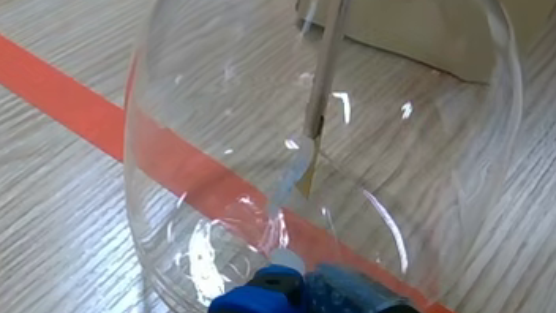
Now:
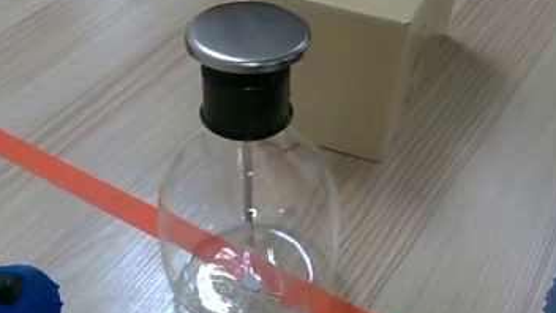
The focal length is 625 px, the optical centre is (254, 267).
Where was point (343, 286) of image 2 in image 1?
[455, 291]
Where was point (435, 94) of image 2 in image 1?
out of view
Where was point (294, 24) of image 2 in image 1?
out of view
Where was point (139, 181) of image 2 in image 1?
[106, 68]
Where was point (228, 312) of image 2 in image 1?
out of view
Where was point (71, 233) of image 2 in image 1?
out of view
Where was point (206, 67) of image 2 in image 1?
out of view
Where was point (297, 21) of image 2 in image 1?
out of view
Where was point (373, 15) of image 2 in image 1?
out of view
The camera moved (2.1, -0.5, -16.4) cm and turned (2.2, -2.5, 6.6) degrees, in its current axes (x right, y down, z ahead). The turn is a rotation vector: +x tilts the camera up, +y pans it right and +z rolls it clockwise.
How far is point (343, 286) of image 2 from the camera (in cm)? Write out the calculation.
Match in image 1: (455, 291)
Lens distortion: small
With the camera's turn undone = (455, 291) rotated by (-2.2, 2.5, -6.6) degrees = (489, 290)
Shift in x = 489 - 343 = 146 px
Pixels from centre = 489 - 254 = 235 px
Depth = (focal length · move right - pixels from centre · move ahead) / shift = (625 · 2.1 - 235 · (-16.4)) / 146 = (1312.5 - (-3854)) / 146 = 5166.5 / 146 = 35.4 cm
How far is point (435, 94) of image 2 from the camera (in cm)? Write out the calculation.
Match in image 1: out of view, so can't triangulate
Depth by eye ≈ 45.8 cm
